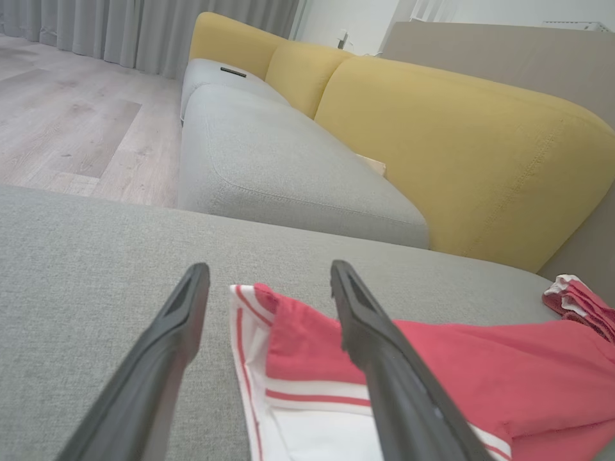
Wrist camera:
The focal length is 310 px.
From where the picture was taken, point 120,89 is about 211.5 centimetres away.
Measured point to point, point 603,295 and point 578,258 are 9.9 centimetres apart.
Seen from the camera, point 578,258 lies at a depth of 83.2 centimetres.
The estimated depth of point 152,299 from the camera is 21.2 centimetres.
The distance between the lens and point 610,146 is 72.0 centimetres.
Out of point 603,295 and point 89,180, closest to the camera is point 603,295.
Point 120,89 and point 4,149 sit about 140.2 centimetres from each other.
